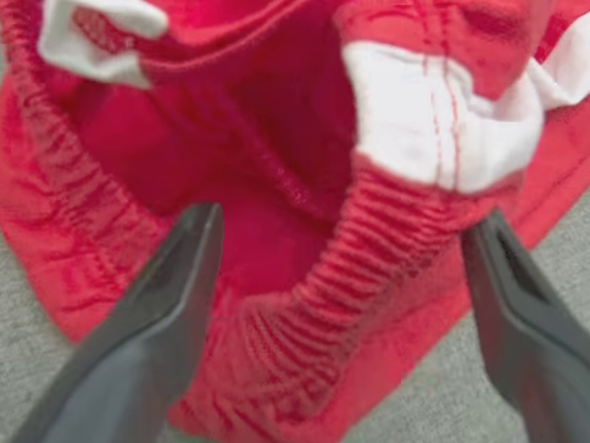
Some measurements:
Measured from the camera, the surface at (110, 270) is 0.13 m away.
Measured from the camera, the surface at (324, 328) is 0.10 m away.
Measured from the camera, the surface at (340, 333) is 0.10 m away.
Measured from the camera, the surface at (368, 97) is 0.09 m away.
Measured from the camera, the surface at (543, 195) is 0.19 m away.
